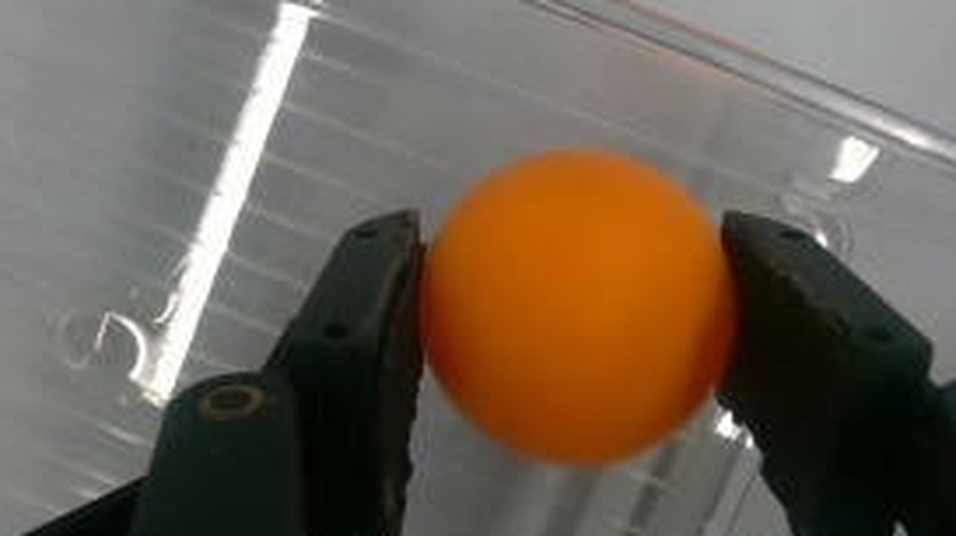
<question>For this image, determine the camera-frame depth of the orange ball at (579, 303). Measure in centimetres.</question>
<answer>7.6 centimetres</answer>
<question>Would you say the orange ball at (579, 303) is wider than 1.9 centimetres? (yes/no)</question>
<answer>yes</answer>
